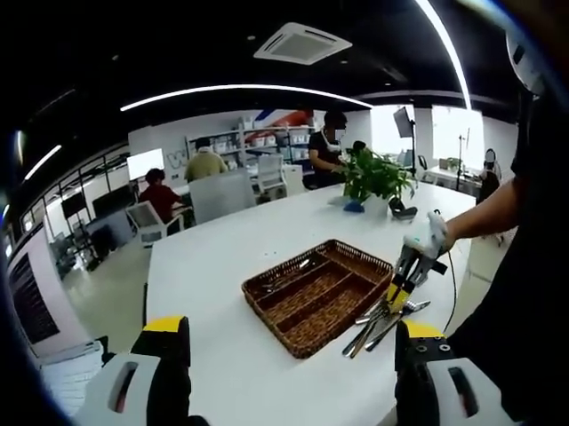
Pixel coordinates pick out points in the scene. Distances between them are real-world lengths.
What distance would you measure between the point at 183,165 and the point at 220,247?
4.951 m

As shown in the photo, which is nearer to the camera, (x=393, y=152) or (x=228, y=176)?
(x=228, y=176)

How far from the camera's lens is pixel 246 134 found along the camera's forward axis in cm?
472.3

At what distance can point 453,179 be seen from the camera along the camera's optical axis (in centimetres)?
217.8

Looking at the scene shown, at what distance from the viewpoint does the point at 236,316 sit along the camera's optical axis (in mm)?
437

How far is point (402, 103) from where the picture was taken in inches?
153.06

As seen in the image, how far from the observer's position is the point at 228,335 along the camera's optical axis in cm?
38.3

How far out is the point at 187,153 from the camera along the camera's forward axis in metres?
4.316

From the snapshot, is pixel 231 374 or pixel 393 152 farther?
pixel 393 152

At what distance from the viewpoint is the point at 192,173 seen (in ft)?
6.664

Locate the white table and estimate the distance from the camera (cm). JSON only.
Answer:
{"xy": [213, 266], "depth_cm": 65.0}

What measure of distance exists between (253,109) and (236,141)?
1.102 meters

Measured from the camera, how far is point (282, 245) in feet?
2.470

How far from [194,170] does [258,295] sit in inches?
84.35

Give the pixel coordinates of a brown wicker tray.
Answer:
[271,321]

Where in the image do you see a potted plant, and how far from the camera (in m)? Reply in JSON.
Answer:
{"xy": [373, 173], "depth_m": 0.760}

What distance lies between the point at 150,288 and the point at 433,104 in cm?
623.8

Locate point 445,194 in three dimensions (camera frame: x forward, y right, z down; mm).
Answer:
(1209, 1287, -313)

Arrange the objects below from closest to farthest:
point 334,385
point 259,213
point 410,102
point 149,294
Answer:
1. point 334,385
2. point 149,294
3. point 259,213
4. point 410,102

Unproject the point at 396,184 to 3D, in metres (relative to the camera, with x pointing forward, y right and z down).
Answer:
(0.729, 0.449, -0.209)
